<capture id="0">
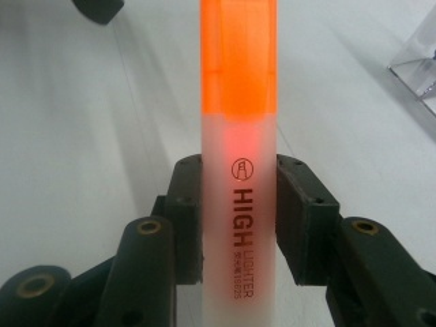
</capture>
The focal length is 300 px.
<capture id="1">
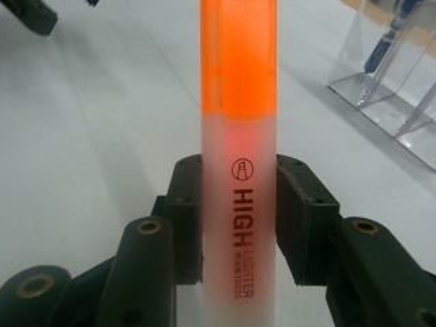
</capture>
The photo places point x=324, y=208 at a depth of 7 centimetres.
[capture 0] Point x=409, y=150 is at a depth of 21 centimetres.
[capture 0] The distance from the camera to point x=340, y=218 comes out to 7 centimetres.
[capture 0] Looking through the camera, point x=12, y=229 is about 14 centimetres away.
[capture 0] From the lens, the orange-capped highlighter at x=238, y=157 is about 9 centimetres away.
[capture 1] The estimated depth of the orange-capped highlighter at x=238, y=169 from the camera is 9 centimetres.
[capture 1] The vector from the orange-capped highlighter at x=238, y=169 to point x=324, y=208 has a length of 3 centimetres.
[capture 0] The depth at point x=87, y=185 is 16 centimetres.
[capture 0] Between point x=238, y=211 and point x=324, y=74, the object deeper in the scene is point x=324, y=74.
